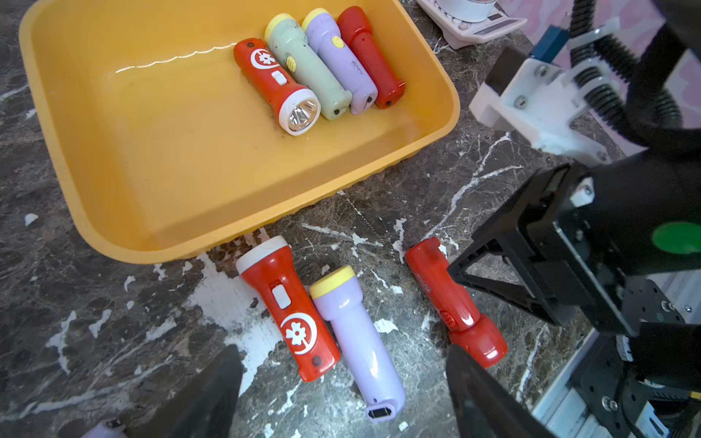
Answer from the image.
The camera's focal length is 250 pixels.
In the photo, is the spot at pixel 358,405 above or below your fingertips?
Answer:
below
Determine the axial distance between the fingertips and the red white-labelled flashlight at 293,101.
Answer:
around 20.4cm
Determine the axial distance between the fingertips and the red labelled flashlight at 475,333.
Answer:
around 9.6cm
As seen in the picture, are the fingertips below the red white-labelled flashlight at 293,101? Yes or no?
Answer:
yes
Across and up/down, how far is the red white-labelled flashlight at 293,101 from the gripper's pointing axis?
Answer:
left: 5.0cm, up: 7.4cm
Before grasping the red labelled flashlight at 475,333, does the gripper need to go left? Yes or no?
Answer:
no
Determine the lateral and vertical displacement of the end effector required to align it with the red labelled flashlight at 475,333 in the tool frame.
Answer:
right: 12.2cm, down: 10.6cm
